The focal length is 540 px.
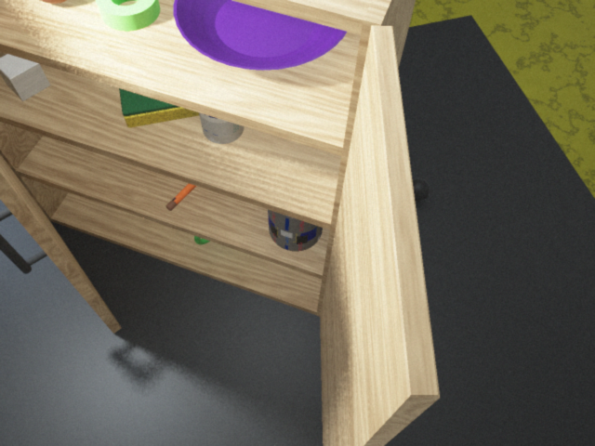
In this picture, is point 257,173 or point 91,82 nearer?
point 257,173

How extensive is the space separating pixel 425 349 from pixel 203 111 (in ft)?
1.109

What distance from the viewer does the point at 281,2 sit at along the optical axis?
0.371m

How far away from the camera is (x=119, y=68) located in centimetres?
51.9

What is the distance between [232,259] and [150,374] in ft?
0.701

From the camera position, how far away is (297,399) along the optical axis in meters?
0.782

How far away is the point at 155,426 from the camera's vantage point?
2.487 feet

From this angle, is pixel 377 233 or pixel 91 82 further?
pixel 91 82

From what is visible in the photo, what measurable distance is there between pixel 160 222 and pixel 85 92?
0.196 metres

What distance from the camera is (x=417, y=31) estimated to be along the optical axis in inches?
46.13

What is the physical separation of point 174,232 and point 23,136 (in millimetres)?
264

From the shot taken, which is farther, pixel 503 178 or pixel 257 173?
pixel 503 178

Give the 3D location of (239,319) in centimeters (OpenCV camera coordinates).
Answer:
(-9.0, 14.9, 83.9)

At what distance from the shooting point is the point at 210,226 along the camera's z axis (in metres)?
0.749

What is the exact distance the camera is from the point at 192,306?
2.782ft

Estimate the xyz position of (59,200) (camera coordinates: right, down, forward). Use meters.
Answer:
(-0.400, -0.038, 0.911)

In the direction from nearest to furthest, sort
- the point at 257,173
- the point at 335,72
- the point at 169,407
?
the point at 335,72 < the point at 257,173 < the point at 169,407

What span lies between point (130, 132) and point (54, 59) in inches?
5.66

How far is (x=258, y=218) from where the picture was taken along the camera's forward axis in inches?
29.79

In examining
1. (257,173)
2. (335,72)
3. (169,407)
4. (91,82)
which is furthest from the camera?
(169,407)

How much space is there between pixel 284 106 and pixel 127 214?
0.503 metres

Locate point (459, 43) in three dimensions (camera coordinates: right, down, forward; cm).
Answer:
(34.6, -38.3, 115.6)

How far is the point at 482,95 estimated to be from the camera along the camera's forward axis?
42.66 inches
